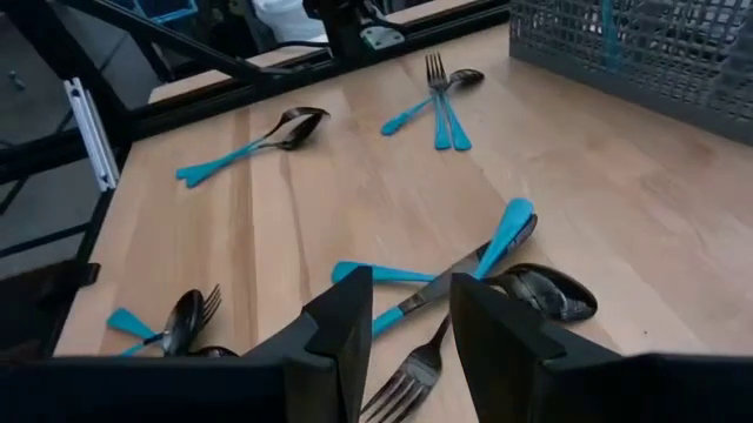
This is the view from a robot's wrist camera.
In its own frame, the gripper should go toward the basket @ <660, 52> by 25.2 cm right and 7.2 cm up.
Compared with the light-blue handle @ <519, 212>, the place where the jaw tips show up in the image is lower.
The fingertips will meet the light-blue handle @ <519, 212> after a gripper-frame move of 10.0 cm right, 4.9 cm down and 18.6 cm forward.
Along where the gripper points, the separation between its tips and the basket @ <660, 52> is 28.7 cm.
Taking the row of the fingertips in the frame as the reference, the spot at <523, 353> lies below it.
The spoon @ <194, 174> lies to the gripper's left.
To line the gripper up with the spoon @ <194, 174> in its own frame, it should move 23.7 cm left and 6.4 cm down.
